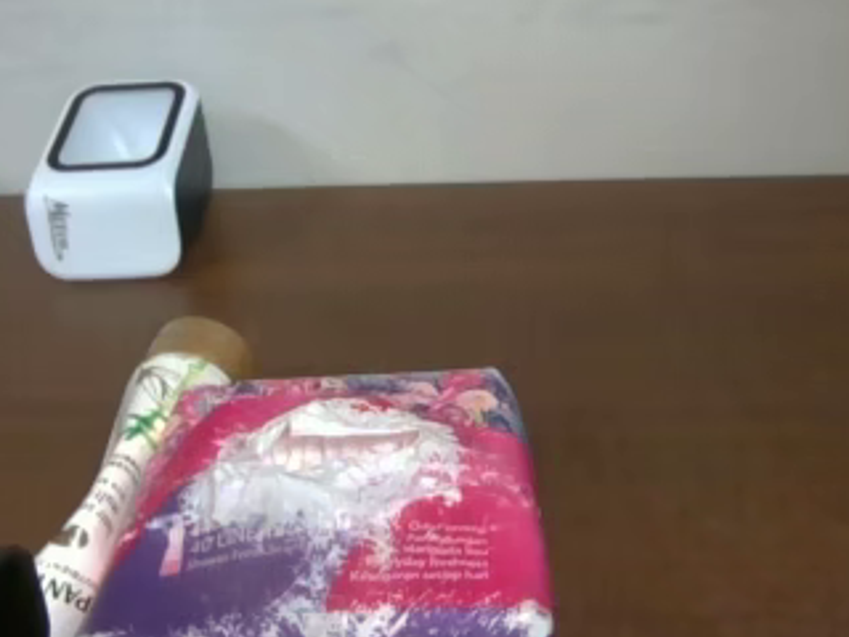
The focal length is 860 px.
- left shift needed to align gripper with the white tube near (200, 354)?
A. Yes B. No
- A.
- How far ahead, along the approach direction, is the white tube near (200, 354) from the gripper fingers?
A. 548 millimetres B. 826 millimetres C. 364 millimetres D. 242 millimetres
- D.
